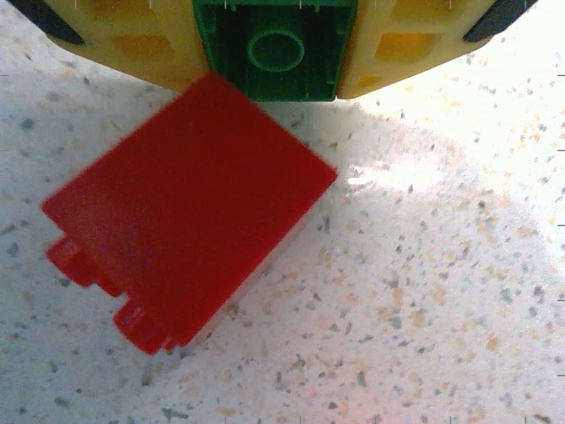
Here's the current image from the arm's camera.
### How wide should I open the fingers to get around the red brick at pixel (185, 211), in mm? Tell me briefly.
The real-world width of the red brick at pixel (185, 211) is close to 40 millimeters.

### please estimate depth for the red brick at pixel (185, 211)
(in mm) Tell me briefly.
The distance between the lens and the red brick at pixel (185, 211) is 55 millimeters.

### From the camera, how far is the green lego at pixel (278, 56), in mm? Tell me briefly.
From the lens, the green lego at pixel (278, 56) is about 81 millimeters away.

